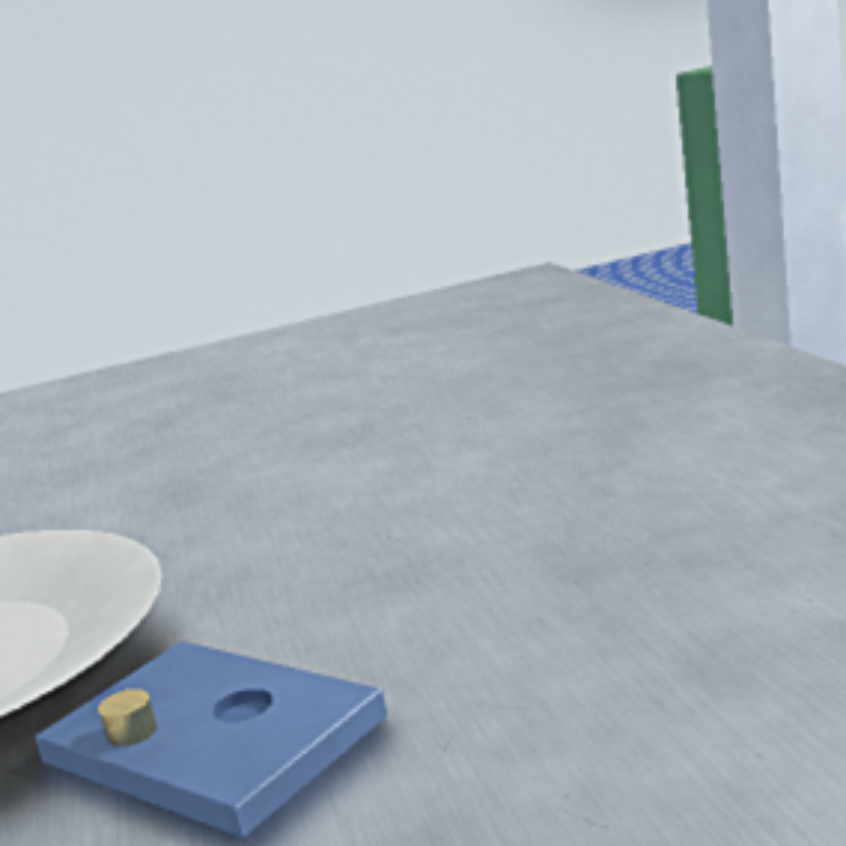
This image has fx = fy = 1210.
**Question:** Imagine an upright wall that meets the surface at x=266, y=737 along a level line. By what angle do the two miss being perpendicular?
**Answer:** approximately 1 deg

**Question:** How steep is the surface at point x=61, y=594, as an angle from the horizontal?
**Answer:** approximately 20 deg

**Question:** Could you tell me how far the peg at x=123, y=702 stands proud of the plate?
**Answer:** approximately 1 centimeter

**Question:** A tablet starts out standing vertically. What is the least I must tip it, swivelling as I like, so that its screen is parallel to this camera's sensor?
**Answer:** approximately 17 deg

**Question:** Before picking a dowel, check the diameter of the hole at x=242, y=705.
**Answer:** approximately 2 centimeters

